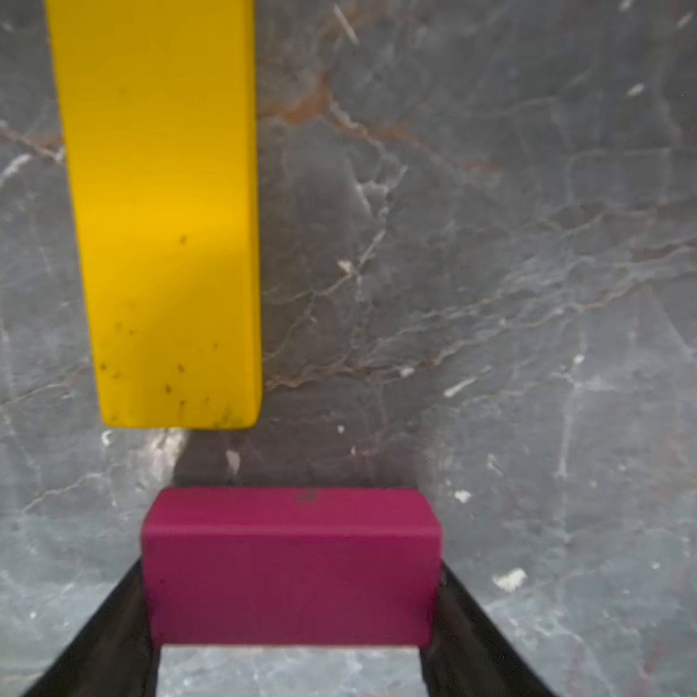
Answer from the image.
1. Tell me the sideways distance I'd have to cover to line up with the red block. [centimeters]
Left 0.7 centimetres
2. fingertips to the yellow bar at 153,64, full move in tool frame pls
[centimeters]
Left 2.3 centimetres; up 9.7 centimetres; forward 0.6 centimetres
